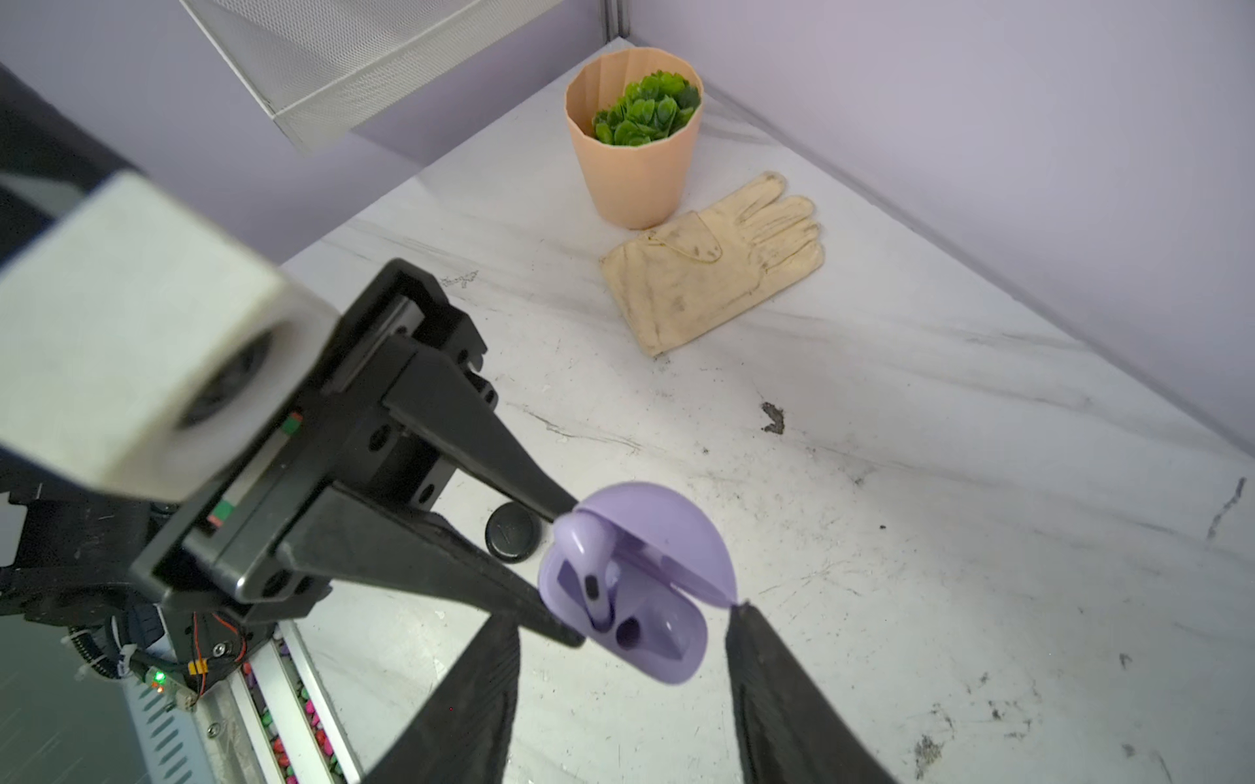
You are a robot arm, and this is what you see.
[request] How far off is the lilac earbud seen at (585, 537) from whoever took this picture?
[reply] 11.3 cm
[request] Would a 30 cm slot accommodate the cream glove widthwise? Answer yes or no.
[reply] Yes
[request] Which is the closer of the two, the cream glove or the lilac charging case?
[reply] The lilac charging case
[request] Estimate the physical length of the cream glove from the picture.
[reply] 24.7 cm
